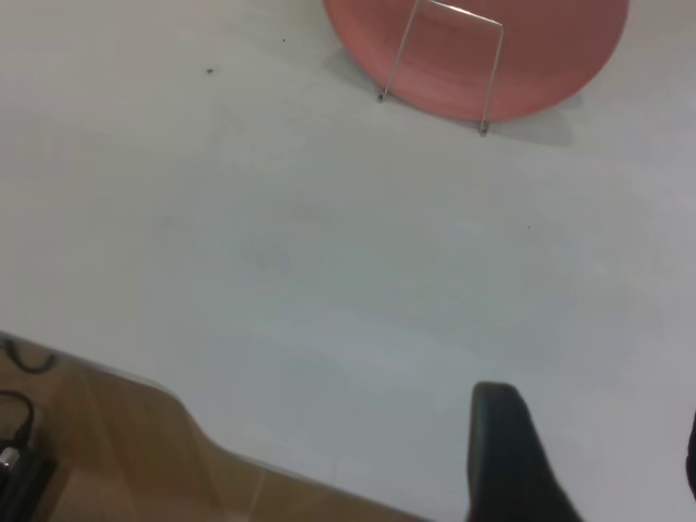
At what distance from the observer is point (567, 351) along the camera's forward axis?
44.4 centimetres

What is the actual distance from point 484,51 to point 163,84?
0.248 meters

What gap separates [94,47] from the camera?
0.529 m

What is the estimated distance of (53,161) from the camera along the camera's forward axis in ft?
1.583

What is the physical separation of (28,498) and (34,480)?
0.030m

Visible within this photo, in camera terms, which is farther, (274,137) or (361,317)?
(274,137)

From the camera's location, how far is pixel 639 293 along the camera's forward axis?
466 mm

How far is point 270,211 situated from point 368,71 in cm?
14.0

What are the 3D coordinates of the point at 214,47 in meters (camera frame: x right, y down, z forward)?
(-0.103, -0.177, 0.537)

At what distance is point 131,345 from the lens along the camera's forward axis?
428 mm

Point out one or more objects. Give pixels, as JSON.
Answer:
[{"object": "black cable", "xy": [16, 435]}]

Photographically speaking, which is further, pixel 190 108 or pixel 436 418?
pixel 190 108

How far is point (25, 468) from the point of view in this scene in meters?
1.139

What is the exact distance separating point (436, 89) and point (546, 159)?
0.330 ft

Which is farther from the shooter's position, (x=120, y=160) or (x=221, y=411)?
(x=120, y=160)

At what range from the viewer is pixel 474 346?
1.448 feet

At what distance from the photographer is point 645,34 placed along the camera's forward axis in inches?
22.47

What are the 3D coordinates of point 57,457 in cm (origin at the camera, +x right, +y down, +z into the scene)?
(-49.4, 33.1, 115.6)
